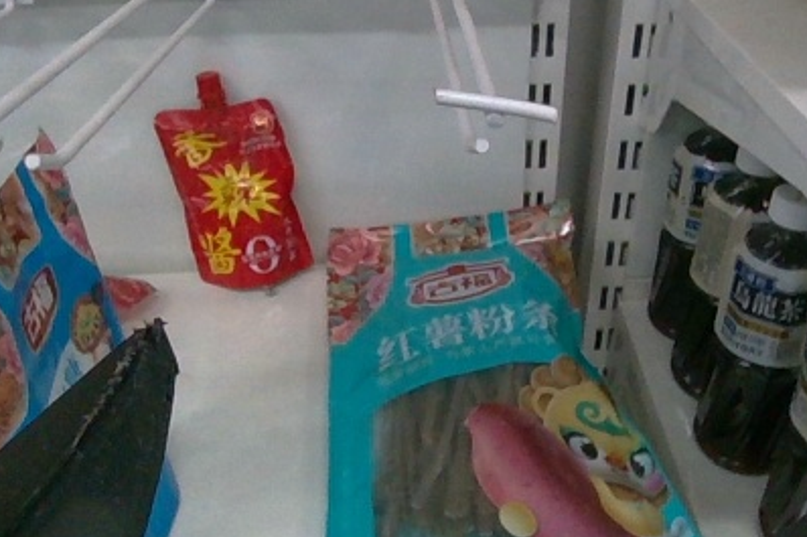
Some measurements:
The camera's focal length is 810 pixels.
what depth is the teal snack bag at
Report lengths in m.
0.433 m
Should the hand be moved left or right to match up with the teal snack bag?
Right
